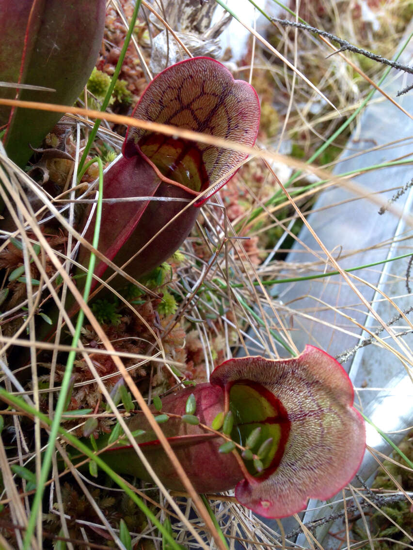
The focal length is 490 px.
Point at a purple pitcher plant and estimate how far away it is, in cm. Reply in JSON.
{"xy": [256, 433], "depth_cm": 14.5}
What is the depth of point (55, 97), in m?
0.165
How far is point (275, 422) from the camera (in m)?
0.158
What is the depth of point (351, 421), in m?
0.140
